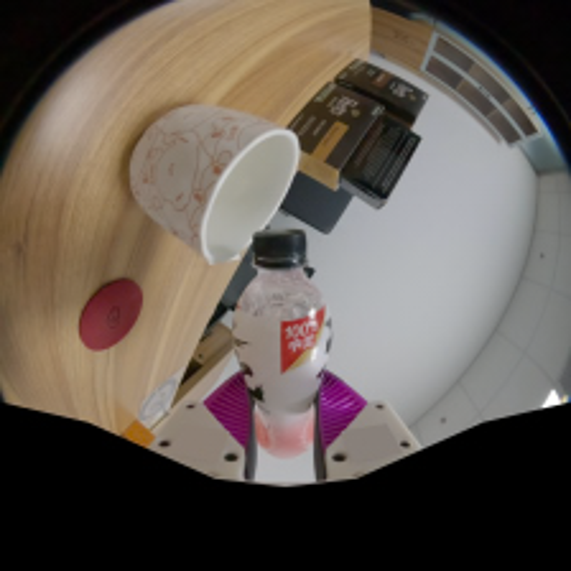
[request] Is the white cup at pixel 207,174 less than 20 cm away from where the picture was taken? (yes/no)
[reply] Yes
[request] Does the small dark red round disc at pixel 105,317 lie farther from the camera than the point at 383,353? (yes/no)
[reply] No
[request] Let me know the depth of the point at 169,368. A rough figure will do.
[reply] 41 cm
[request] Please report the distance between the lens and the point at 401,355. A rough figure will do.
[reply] 153 cm
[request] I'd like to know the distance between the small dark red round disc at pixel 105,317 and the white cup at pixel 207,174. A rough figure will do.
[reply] 18 cm
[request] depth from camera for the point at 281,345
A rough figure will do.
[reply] 9 cm
